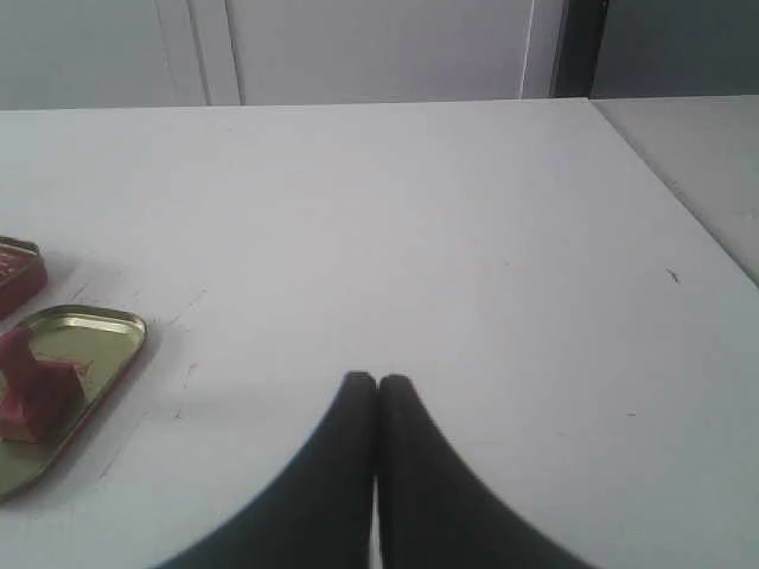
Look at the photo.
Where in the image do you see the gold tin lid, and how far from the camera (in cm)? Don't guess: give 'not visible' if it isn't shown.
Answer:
[100, 337], 37.9 centimetres
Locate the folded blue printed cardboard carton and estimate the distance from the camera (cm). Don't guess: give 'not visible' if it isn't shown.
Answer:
not visible
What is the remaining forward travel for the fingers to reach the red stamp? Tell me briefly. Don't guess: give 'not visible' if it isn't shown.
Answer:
17.3 centimetres ahead.
